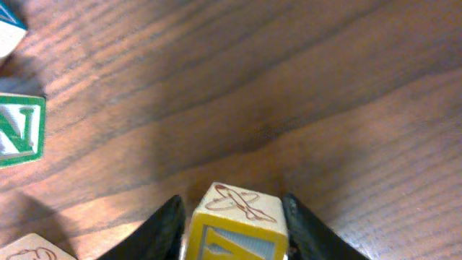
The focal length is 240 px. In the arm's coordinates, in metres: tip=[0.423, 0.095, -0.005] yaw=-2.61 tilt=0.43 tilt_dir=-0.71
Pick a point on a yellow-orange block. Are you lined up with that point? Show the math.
Yellow-orange block: at (238, 230)
Going straight down, the gripper lands at: (228, 215)
Offset right in the image ≈ 0.006 m
Offset up in the image ≈ 0.005 m (measured in the arm's xy plane; from this camera angle, the point appears below the landing spot)
Image right, in the arm's axes = (cos(yaw), sin(yaw)) = (cos(-2.61), sin(-2.61)) = (-0.862, -0.507)
Image up, in the arm's axes = (-sin(yaw), cos(yaw)) = (0.507, -0.862)
Move = offset right × image right + offset up × image up = 0.006 × (-0.862, -0.507) + 0.005 × (0.507, -0.862) = (-0.003, -0.007) m
Goal = tip + move = (0.423, 0.095) + (-0.003, -0.007) = (0.420, 0.088) m
Length of the move = √((-0.003)² + (-0.007)²) = 0.008 m
Lined up (within 0.02 m)? 0.008 < 0.02, so yes
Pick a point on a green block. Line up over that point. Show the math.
Green block: at (22, 107)
Going straight down, the gripper lands at: (228, 215)
Offset right in the image ≈ -0.089 m
Offset up in the image ≈ 0.043 m
Image right, in the arm's axes = (cos(yaw), sin(yaw)) = (cos(-2.61), sin(-2.61)) = (-0.862, -0.507)
Image up, in the arm's axes = (-sin(yaw), cos(yaw)) = (0.507, -0.862)
Move = offset right × image right + offset up × image up = -0.089 × (-0.862, -0.507) + 0.043 × (0.507, -0.862) = (0.099, 0.008) m
Goal = tip + move = (0.423, 0.095) + (0.099, 0.008) = (0.522, 0.103) m
Length of the move = √(0.099² + 0.008²) = 0.099 m
Already lined up (within 0.02 m)? 0.099 ≥ 0.02, so no
